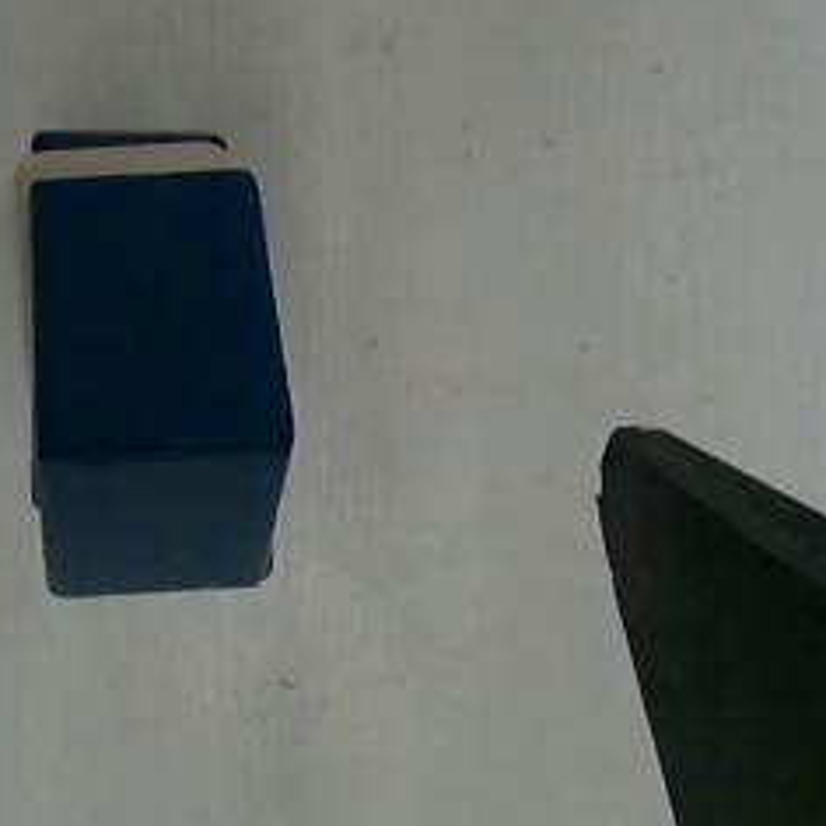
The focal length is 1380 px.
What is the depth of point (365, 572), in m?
0.298
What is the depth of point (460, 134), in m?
0.288
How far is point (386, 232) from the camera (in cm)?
28.9
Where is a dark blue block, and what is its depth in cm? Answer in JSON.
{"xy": [162, 390], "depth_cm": 17.5}
